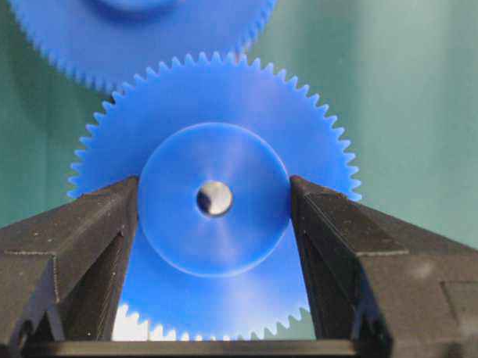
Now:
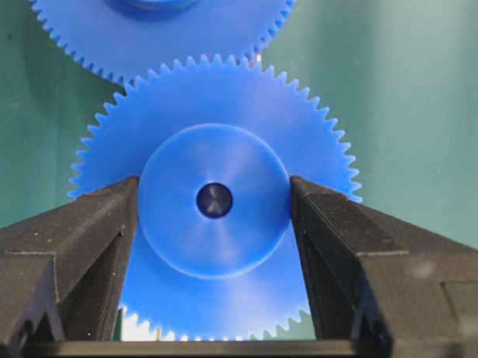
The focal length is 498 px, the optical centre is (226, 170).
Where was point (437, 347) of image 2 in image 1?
on the gripper
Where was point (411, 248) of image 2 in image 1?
on the gripper
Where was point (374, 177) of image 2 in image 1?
hidden
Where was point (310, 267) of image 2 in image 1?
on the gripper
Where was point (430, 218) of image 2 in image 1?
hidden
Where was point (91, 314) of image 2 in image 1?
on the gripper
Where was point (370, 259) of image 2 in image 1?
on the gripper
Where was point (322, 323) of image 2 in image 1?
on the gripper
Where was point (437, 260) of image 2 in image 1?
on the gripper
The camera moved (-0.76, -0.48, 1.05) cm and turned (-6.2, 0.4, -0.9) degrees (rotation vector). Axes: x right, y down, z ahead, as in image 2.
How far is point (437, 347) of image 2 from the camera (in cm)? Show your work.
Same point in image 1: it moves with the camera, so can't triangulate
Depth by eye ≈ 7.3 cm
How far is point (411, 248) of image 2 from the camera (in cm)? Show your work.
Same point in image 1: it moves with the camera, so can't triangulate
Depth by eye ≈ 9.6 cm
